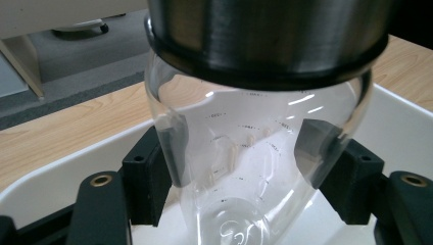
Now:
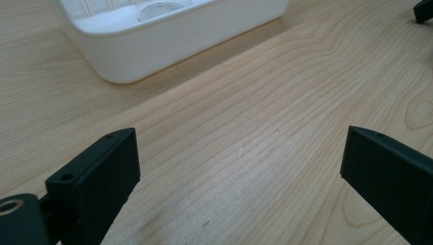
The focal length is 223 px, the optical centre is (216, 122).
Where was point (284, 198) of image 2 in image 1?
out of view
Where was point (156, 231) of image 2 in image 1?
out of view
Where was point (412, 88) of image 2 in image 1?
out of view
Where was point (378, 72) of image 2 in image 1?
out of view
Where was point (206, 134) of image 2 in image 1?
out of view
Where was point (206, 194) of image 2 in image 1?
out of view
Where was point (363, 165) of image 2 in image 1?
on the gripper
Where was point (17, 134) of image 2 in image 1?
out of view
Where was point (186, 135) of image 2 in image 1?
out of view
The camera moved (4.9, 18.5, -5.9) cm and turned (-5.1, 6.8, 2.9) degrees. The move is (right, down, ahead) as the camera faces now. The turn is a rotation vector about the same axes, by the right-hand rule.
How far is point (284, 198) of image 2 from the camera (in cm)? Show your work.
Same point in image 1: out of view, so can't triangulate
Estimated depth ≈ 12.8 cm
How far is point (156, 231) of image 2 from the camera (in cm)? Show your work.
Same point in image 1: out of view, so can't triangulate
Estimated depth ≈ 11.3 cm
